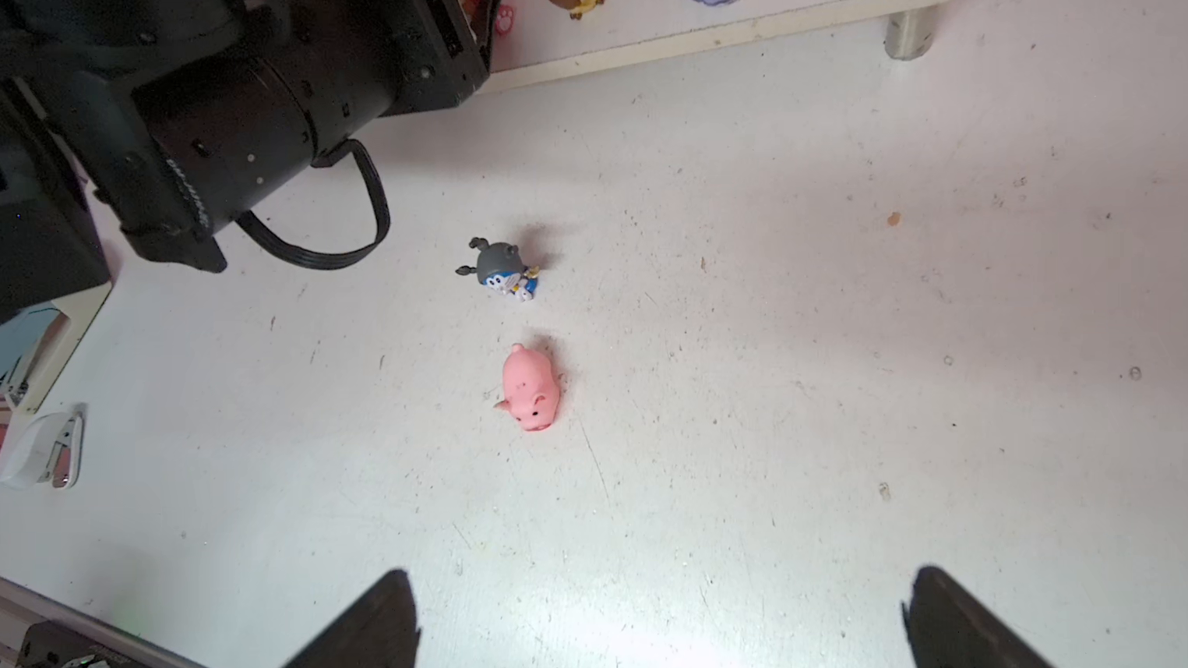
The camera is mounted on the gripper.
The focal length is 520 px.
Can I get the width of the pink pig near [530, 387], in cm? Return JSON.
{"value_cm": 3.5}
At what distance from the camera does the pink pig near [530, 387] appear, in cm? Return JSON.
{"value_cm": 32.0}
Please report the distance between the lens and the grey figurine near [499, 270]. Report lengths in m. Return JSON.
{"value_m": 0.329}
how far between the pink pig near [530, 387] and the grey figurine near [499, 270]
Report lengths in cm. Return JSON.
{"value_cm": 7.1}
